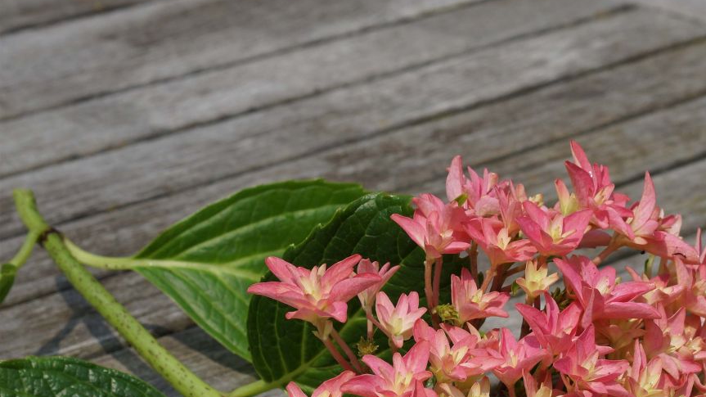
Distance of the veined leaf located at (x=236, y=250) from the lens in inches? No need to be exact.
It's roughly 25 inches from the lens.
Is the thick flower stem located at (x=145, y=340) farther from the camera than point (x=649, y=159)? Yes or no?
No.
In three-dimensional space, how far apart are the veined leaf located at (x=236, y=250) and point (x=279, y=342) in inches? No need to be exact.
Looks like 3 inches.
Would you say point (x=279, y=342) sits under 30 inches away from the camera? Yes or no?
Yes.
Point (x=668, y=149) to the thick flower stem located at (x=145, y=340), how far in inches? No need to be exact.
Just about 12 inches.
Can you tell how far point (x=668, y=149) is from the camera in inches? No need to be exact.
I'd estimate 31 inches.
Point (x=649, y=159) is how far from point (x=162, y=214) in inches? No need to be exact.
I get 9 inches.
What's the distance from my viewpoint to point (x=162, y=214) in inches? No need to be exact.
Maybe 29 inches.
